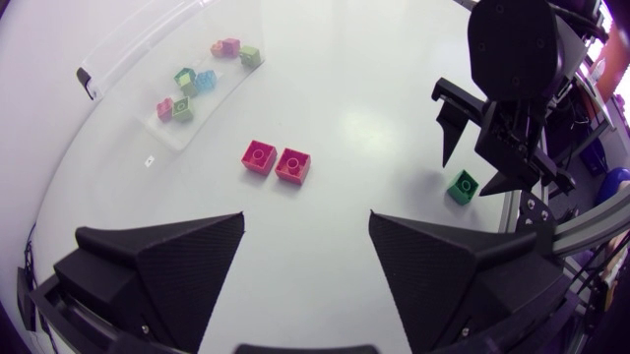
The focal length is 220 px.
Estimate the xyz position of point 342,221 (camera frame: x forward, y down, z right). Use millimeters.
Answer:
(241, 69, 41)

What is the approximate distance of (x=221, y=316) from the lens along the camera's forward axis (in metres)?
0.196

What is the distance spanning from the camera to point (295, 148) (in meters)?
0.287

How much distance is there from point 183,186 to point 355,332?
0.282 meters

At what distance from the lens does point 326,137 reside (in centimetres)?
29.2

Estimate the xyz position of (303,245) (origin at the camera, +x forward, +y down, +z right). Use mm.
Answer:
(232, 93, -2)

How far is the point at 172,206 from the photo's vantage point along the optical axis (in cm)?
26.0

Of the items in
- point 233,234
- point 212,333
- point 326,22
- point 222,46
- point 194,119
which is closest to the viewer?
point 233,234

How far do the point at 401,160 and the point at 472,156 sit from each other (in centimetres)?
12.5

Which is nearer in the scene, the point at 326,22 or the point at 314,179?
the point at 314,179

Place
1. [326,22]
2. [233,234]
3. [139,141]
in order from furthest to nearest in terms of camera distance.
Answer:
[326,22]
[139,141]
[233,234]

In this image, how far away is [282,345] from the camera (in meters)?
0.179

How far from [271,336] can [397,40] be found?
53.8 centimetres

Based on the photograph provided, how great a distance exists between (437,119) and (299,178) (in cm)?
16.1

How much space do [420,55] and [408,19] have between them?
0.170 metres

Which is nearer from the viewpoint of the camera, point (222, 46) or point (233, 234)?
point (233, 234)

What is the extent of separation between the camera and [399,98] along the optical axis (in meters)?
0.316

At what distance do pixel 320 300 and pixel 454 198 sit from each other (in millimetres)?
203

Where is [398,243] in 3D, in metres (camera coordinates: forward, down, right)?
(0.075, 0.031, 0.035)

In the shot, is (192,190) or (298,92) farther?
(298,92)

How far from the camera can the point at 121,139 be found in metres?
0.328

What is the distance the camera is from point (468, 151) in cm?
26.7

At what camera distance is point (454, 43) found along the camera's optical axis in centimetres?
39.3
